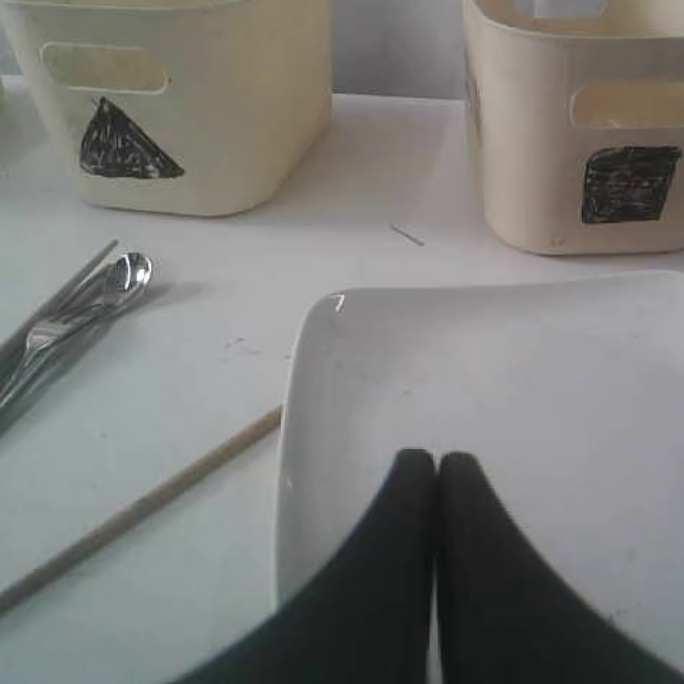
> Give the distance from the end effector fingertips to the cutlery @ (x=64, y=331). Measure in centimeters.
Approximately 35.2cm
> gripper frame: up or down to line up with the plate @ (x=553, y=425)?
Down
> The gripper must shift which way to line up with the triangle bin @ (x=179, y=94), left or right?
Left
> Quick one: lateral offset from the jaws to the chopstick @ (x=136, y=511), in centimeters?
12.7cm left
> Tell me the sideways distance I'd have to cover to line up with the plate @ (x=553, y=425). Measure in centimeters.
6.0cm right
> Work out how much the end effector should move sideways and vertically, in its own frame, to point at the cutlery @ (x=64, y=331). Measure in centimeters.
20.5cm left and 8.1cm down
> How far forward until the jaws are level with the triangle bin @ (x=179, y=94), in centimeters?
Approximately 37.6cm
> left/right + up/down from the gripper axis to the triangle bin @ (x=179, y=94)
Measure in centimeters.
15.9cm left and 4.1cm up
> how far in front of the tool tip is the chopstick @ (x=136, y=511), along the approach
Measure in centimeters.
Approximately 15.8cm
